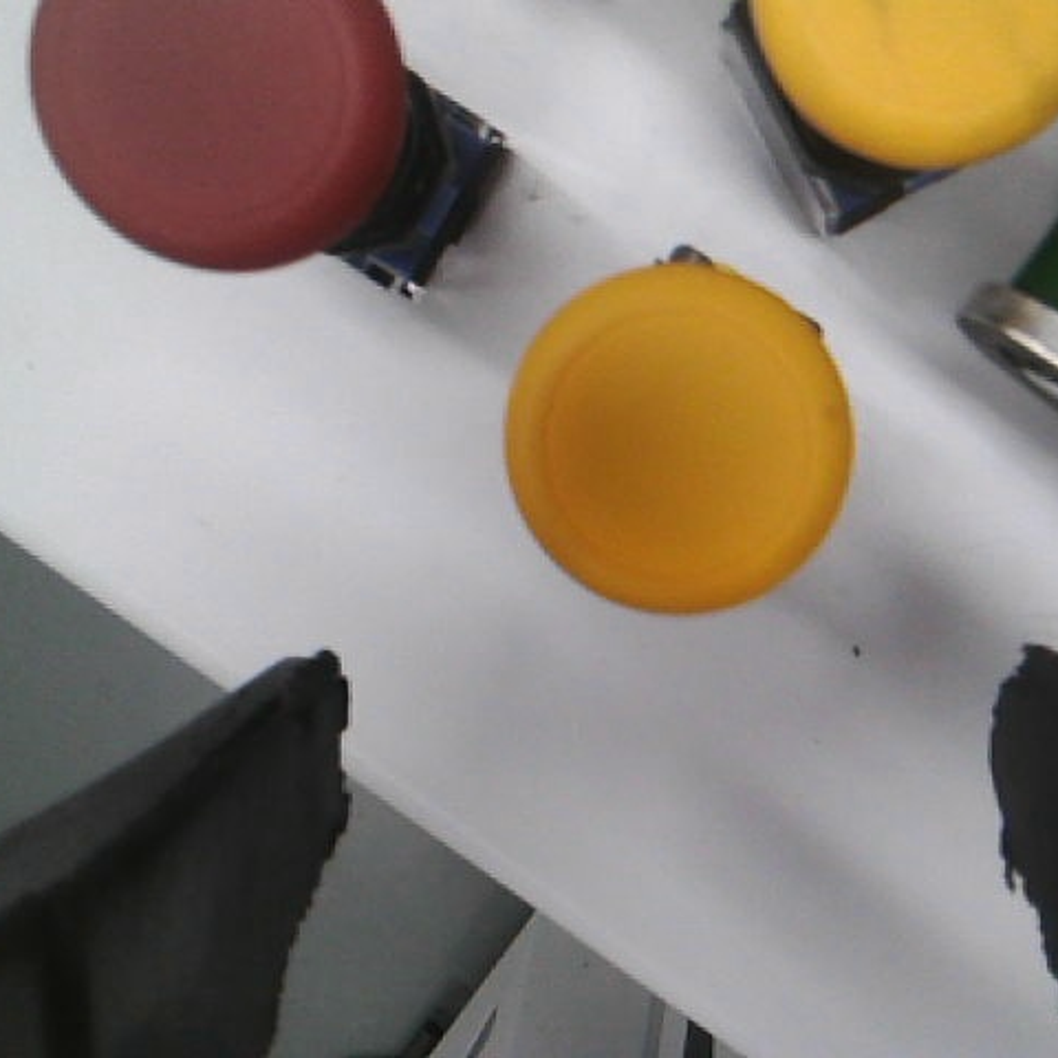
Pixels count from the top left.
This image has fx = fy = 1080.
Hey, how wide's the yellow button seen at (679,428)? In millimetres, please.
Something like 37 millimetres.

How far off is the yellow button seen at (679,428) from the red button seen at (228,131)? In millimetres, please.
It comes to 56 millimetres.

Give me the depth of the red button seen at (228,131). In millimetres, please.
Looks like 114 millimetres.

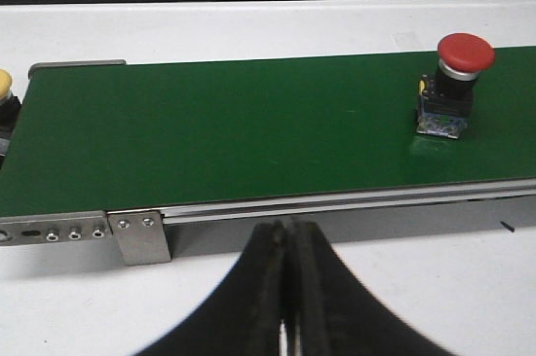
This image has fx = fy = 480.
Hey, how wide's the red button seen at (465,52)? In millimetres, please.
Something like 37 millimetres.

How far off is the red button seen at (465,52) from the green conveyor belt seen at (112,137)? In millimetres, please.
It comes to 261 millimetres.

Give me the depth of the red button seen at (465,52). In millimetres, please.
Looks like 336 millimetres.

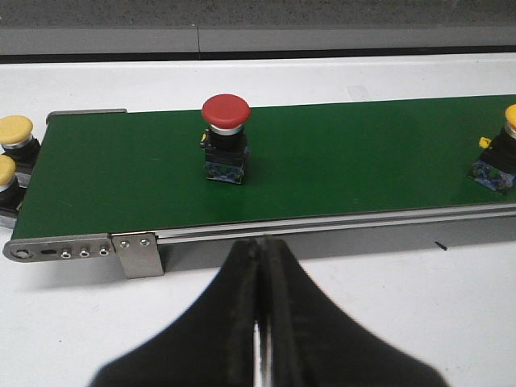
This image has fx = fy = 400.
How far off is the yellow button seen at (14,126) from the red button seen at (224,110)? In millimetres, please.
It comes to 218 millimetres.

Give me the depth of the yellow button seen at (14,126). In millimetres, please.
Looks like 383 millimetres.

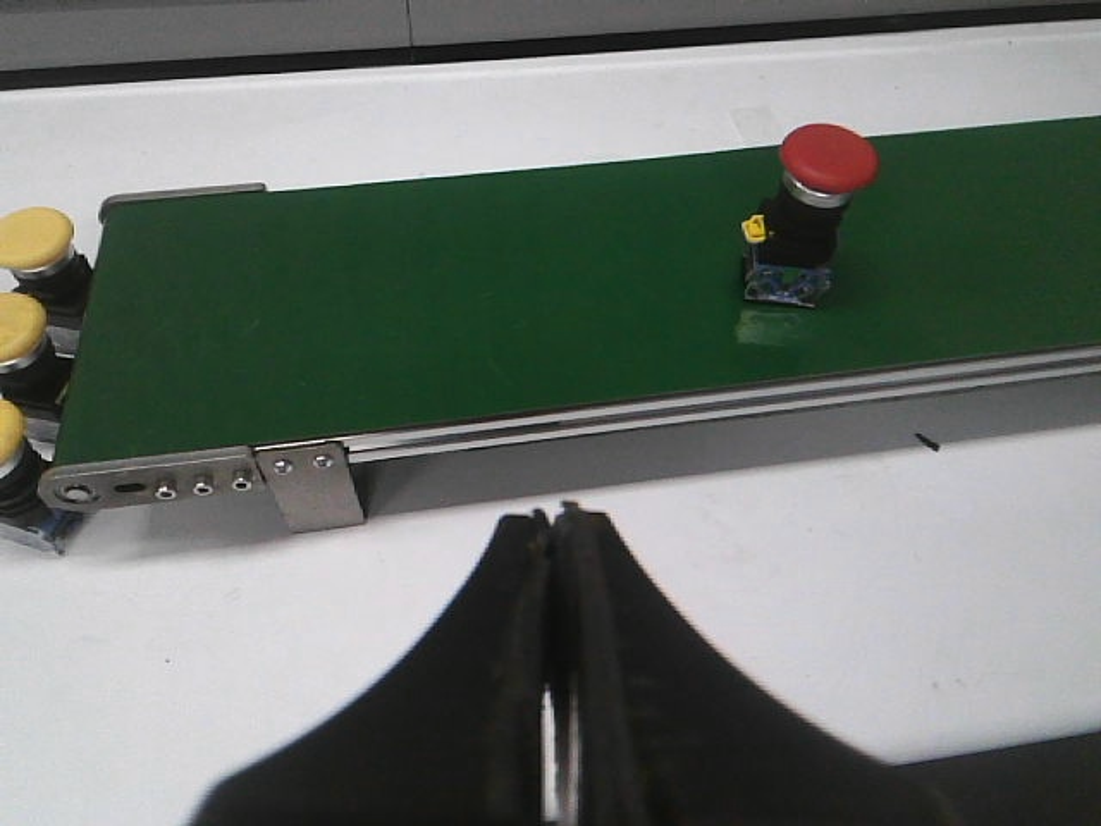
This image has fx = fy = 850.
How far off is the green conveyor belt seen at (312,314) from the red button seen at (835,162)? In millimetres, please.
It comes to 231 millimetres.

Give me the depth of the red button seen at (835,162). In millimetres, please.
Looks like 345 millimetres.

